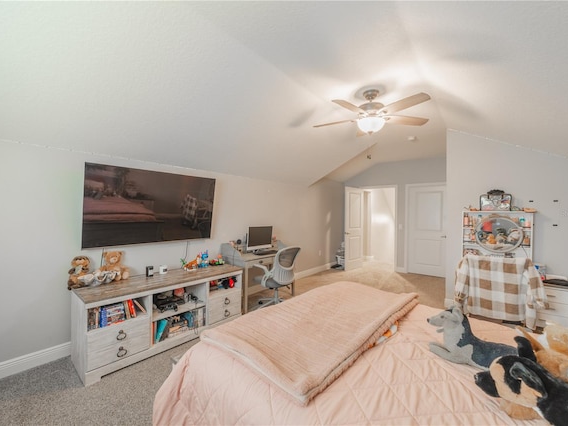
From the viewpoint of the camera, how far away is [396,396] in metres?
1.06

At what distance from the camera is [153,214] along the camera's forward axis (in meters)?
2.87

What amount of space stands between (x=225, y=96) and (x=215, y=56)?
44 centimetres

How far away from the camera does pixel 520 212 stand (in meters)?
3.28

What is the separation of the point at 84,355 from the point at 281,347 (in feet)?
5.85

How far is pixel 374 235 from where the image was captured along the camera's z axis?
7322 mm

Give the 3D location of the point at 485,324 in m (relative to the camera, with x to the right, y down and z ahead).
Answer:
(1.33, 0.74, 1.71)

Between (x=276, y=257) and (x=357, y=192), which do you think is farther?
(x=357, y=192)

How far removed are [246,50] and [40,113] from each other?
5.62 feet

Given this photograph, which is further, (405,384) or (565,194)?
(565,194)

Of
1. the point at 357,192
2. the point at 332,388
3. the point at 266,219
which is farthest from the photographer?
the point at 357,192

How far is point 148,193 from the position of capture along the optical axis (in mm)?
2784

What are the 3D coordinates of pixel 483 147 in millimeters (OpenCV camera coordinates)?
(2706, -891, 3514)

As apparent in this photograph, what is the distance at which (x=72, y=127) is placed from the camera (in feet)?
7.03

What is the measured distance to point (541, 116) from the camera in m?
2.13

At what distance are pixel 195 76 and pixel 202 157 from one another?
50.4 inches

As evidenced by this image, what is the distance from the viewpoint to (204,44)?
174 centimetres

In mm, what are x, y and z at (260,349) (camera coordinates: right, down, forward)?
(-124, 705, 1293)

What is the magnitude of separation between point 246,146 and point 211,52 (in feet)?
4.78

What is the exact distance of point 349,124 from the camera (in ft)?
11.6

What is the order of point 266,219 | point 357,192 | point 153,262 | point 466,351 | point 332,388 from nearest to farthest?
point 332,388, point 466,351, point 153,262, point 266,219, point 357,192

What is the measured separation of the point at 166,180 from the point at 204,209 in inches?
26.0

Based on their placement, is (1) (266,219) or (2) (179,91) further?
(1) (266,219)
